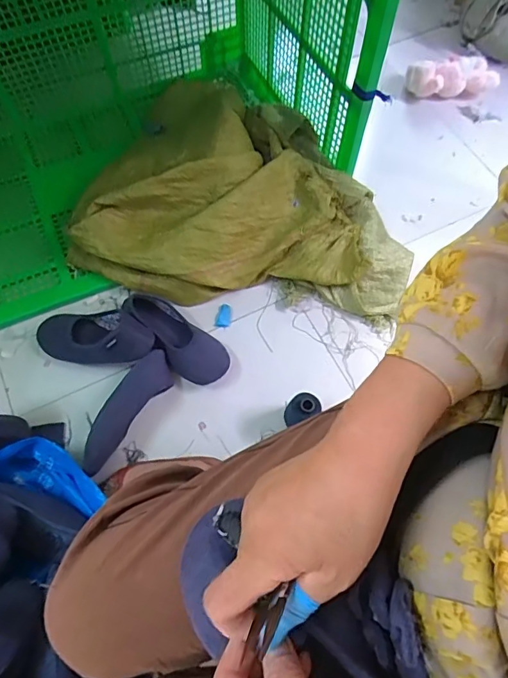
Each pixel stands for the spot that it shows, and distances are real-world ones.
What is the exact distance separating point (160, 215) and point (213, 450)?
1.591 ft

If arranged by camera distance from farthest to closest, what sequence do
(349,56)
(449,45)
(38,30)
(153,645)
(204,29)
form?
(449,45) > (204,29) > (38,30) > (349,56) > (153,645)

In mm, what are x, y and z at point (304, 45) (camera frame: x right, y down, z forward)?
(107, -617, 954)

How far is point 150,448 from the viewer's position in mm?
842

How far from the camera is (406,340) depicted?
0.29 meters

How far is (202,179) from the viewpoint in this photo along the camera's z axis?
35.63 inches

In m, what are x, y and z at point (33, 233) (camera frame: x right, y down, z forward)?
(-0.495, -0.237, 1.015)

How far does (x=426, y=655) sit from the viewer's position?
0.28 meters

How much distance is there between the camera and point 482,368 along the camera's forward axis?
0.28m

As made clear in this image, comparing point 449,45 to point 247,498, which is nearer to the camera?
point 247,498

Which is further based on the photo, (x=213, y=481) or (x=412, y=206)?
(x=412, y=206)

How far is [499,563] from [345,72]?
888mm

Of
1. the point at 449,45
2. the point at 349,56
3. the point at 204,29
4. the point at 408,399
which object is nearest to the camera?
the point at 408,399

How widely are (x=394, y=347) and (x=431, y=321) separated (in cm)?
2.9

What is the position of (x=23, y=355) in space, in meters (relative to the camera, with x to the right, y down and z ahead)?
(-0.470, 0.033, 0.922)

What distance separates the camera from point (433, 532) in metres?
0.29

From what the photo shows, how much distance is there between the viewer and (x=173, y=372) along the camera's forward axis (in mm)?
876

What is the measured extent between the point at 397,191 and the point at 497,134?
300 millimetres

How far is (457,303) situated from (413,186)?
102.6 cm

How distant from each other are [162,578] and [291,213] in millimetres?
803

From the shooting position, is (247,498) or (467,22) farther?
(467,22)

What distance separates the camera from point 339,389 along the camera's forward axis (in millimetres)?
888

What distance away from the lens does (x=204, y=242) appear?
910 mm
